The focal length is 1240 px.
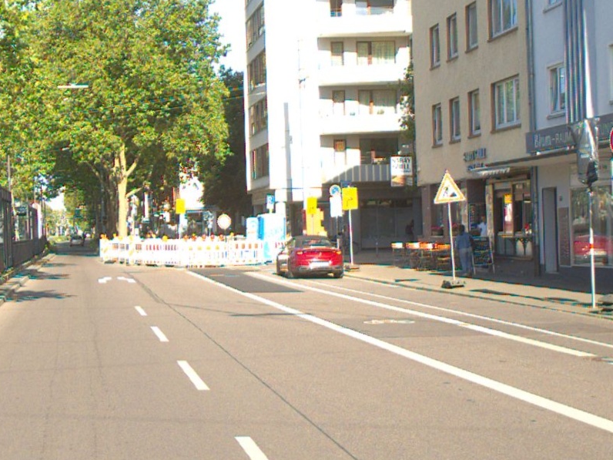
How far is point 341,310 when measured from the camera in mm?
25888

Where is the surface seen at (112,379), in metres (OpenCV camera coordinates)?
(-2.12, 1.56, 13.48)

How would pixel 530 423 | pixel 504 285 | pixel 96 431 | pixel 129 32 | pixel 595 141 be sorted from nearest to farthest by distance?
pixel 96 431 < pixel 530 423 < pixel 595 141 < pixel 504 285 < pixel 129 32

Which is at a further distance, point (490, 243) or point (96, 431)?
point (490, 243)

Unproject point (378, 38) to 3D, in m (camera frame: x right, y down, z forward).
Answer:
(4.23, -10.82, 74.19)

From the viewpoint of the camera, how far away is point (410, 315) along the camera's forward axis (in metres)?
24.3

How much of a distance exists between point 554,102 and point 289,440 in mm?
26608

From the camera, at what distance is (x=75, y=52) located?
7719cm

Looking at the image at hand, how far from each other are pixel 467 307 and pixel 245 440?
672 inches

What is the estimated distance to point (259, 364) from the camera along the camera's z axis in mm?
15235

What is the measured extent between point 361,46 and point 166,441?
67.1 metres

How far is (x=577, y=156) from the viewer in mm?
30002

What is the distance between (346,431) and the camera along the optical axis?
32.6 feet

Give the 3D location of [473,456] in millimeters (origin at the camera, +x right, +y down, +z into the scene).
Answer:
(1176, 1530, 8940)

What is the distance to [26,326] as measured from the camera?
21.4 metres

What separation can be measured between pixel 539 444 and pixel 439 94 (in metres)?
36.2

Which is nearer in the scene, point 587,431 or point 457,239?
point 587,431

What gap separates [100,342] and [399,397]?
7227mm

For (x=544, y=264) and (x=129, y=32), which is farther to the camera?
(x=129, y=32)

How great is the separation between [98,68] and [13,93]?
148 feet

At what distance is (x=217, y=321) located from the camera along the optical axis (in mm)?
22734

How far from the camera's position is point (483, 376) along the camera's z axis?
14.0 meters

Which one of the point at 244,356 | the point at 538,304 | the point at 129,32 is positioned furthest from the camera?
the point at 129,32
